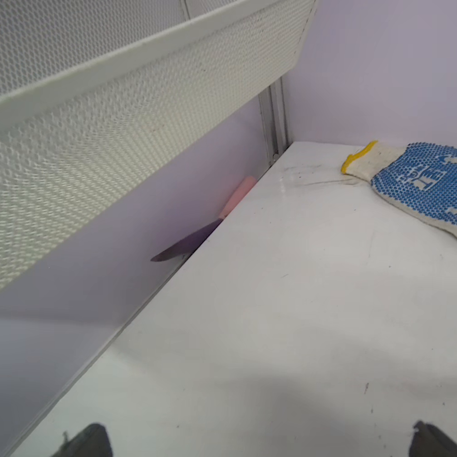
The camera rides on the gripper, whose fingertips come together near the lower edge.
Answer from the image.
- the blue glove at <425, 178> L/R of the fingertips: right
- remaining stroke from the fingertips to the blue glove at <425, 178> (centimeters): 28
